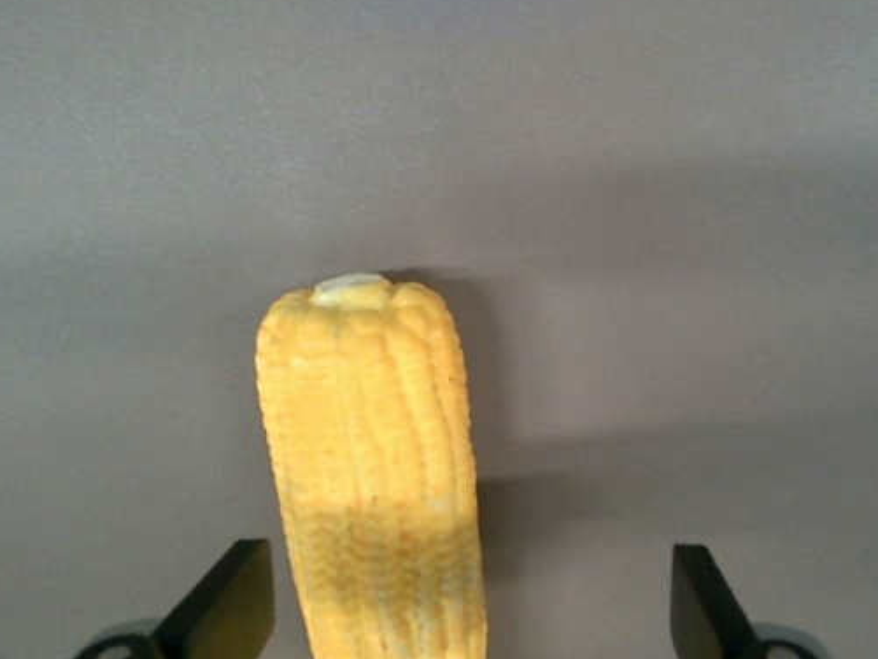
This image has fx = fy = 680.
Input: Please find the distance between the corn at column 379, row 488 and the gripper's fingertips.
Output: roughly 3.2 centimeters
